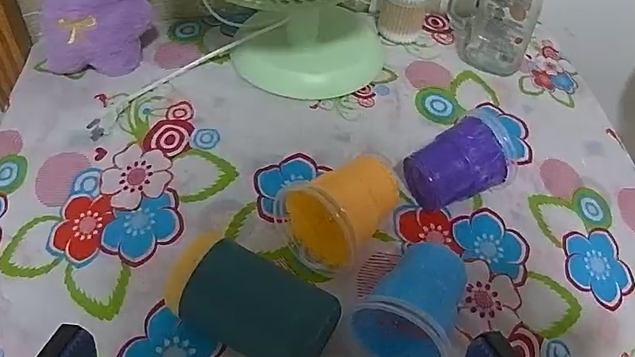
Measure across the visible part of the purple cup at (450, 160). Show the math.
Physical size: about 5.9 cm
Opposite edges: (436, 136), (471, 196)
Apparent size = sqrt((471 - 436)^2 + (196 - 136)^2) = 69 px
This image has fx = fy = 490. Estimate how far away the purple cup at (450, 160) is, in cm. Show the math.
Distance = focal length * physical size / apparent size = 490 * 5.9 / 69 = 41.9 cm
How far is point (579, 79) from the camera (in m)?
0.55
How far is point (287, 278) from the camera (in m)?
0.33
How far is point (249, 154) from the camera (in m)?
0.46
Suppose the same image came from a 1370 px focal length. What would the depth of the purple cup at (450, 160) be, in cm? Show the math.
Distance = focal length * physical size / apparent size = 1370 * 5.9 / 69 = 117.1 cm
